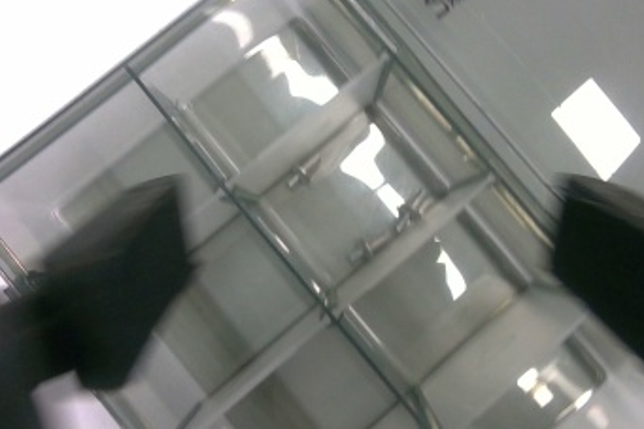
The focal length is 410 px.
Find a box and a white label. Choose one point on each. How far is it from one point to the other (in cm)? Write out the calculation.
Box: at (337, 231), depth: about 16.1 cm
White label: at (595, 125), depth: about 16.5 cm
Offset across the image: about 11.3 cm
Depth offset = 16.5 - 16.1 = 0.4 cm
Straight-line distance = sqrt(offset across the image^2 + depth offset^2) = sqrt(11.3^2 + 0.4^2) = 11.3 cm
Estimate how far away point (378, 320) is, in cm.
15.9
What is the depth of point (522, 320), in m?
0.151
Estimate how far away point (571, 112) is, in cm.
16.5
